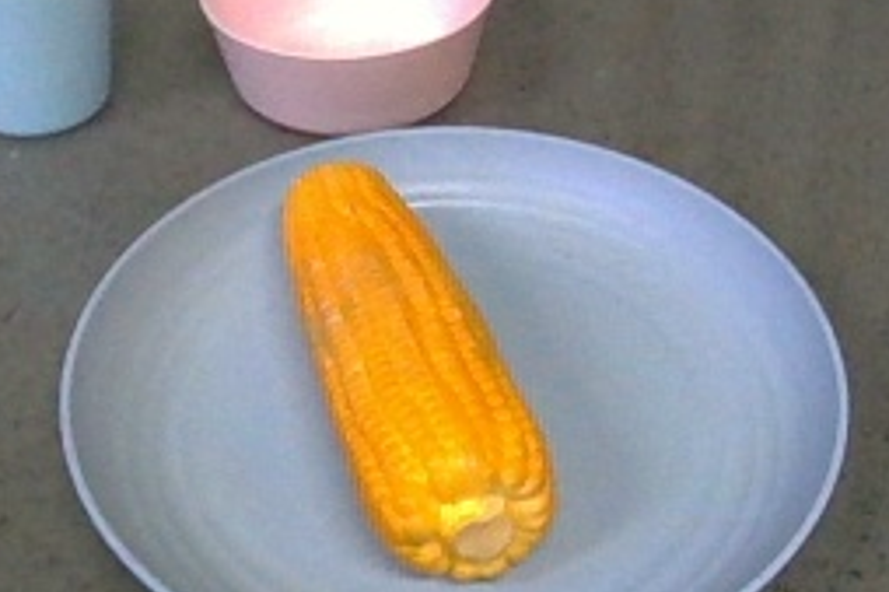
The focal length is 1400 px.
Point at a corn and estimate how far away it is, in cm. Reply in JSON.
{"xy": [439, 436], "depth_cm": 35.1}
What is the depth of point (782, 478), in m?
0.380
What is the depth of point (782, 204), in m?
0.512
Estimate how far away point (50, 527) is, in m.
0.390
